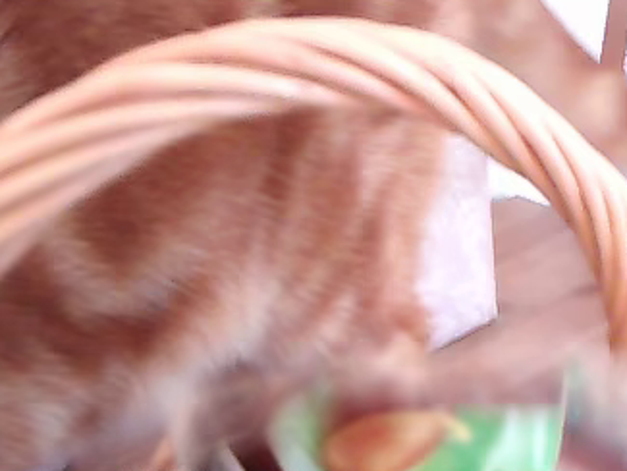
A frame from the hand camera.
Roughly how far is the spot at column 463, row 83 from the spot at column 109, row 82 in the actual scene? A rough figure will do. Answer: Around 0.06 m.
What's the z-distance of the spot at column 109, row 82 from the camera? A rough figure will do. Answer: Around 0.14 m.
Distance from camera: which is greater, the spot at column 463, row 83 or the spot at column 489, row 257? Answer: The spot at column 489, row 257.
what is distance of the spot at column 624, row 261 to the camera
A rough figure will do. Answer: Around 0.18 m.
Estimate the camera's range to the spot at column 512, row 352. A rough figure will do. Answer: Around 0.51 m.
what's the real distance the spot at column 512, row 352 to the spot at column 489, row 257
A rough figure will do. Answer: Around 0.06 m.
